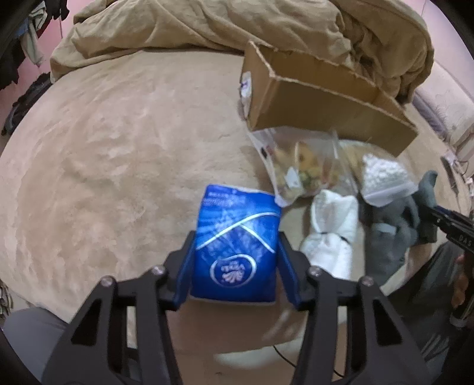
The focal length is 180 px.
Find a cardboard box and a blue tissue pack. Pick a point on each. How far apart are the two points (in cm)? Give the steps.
Cardboard box: at (300, 90), depth ~ 11.6 cm
Blue tissue pack: at (237, 221), depth ~ 10.9 cm
Difference across the image ~ 10.6 cm
Depth difference = 11.6 - 10.9 = 0.7 cm
Straight-line distance = sqrt(difference across the image**2 + depth difference**2) = sqrt(10.6**2 + 0.7**2) = 10.6 cm
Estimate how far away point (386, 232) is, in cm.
12.4
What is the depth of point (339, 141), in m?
0.16
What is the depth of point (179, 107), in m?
0.19
